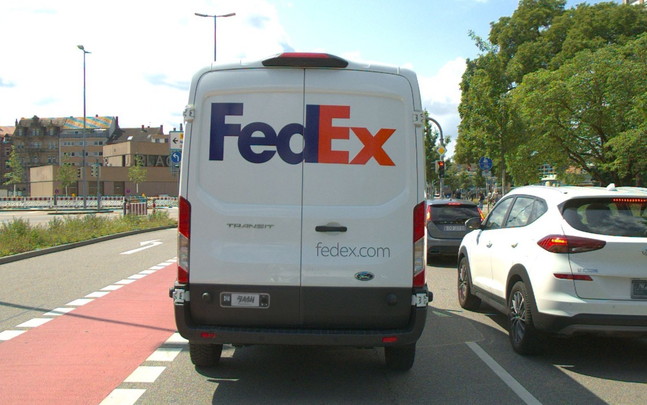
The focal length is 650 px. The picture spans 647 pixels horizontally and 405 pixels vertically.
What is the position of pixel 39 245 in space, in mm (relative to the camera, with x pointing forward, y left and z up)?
(16195, 7021, -1010)

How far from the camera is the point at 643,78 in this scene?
95.2ft

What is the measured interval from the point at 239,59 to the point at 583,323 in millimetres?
3701

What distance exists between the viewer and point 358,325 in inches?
189

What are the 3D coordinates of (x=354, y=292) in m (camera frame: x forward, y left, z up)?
(4.84, -0.23, -0.63)

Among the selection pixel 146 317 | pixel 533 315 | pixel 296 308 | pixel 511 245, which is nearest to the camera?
pixel 296 308

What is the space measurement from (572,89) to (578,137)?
9.72ft

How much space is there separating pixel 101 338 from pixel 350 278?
3.43m

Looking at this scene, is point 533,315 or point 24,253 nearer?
point 533,315

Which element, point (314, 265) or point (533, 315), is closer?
point (314, 265)

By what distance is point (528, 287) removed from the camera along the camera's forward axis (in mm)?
6484

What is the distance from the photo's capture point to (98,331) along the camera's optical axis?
24.1 feet

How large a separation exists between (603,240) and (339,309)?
8.56ft

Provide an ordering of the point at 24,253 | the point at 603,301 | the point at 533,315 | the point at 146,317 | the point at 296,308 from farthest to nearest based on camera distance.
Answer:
1. the point at 24,253
2. the point at 146,317
3. the point at 533,315
4. the point at 603,301
5. the point at 296,308

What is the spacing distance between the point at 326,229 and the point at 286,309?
64 centimetres

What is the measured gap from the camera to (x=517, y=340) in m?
6.96

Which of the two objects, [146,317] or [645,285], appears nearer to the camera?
[645,285]

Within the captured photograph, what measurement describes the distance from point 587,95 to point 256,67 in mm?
30110

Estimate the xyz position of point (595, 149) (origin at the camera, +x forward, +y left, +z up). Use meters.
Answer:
(33.63, -14.01, 2.62)

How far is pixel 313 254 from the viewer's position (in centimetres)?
489

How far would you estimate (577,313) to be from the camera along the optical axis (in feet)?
19.2

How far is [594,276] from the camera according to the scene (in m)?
6.01

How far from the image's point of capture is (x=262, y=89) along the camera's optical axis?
16.3 feet
